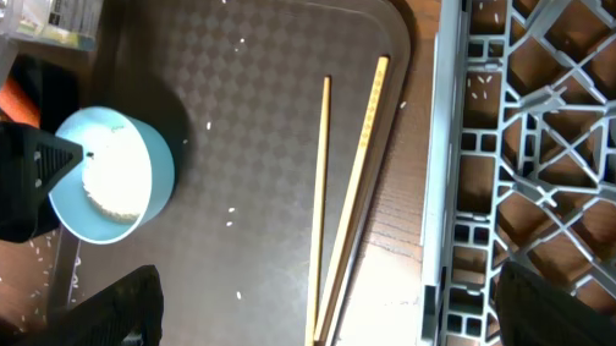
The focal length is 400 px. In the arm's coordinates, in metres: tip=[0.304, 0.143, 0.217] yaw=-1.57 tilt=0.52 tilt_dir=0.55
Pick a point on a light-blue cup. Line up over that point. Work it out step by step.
Light-blue cup: at (98, 229)
Spot straight below the gripper: (417, 199)
Error right in the picture ~ -0.290 m
Error up in the picture ~ -0.035 m
Picture right, in the arm's axes = (cos(yaw), sin(yaw)) = (cos(-1.57), sin(-1.57)) = (0.001, -1.000)
Picture up, in the arm's axes = (-sin(yaw), cos(yaw)) = (1.000, 0.001)
Move = error right * picture right + error up * picture up = -0.290 * (0.001, -1.000) + (-0.035) * (1.000, 0.001) = (-0.035, 0.290) m
New position = tip + move = (0.304, 0.143) + (-0.035, 0.290) = (0.269, 0.433) m
Distance to move = sqrt((-0.035)**2 + 0.290**2) = 0.292 m
Lined up to begin with (within 0.02 m)? 0.292 >= 0.02, so no
